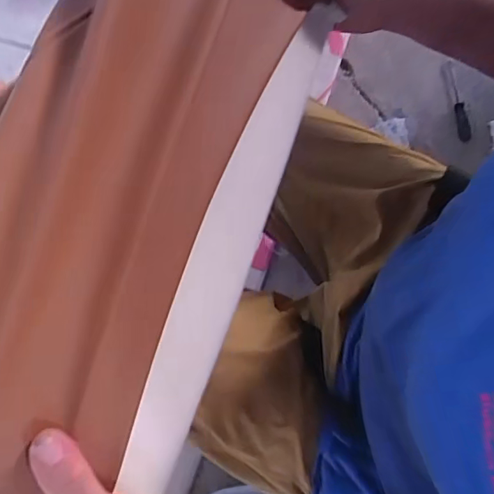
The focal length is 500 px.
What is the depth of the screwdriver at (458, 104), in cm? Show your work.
Edge pixels: (452, 62), (464, 142)
Actual size across the view ~ 14.8 cm
Size in pixels = sqrt((464 - 452)**2 + (142 - 62)**2) = 81 px
Distance from the camera = focal length * actual size / size in pixels = 500 * 14.8 / 81 = 91.4 cm
